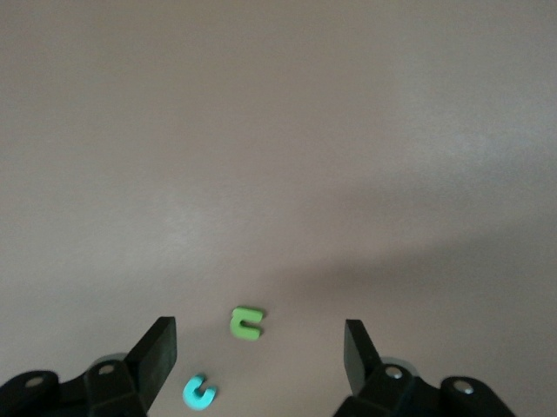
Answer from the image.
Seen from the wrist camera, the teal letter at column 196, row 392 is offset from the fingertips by 6.1 cm left.
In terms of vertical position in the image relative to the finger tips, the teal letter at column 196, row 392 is further down.
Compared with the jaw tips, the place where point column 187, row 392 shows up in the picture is lower.
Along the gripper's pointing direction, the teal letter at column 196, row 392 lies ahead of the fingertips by 10.8 cm.
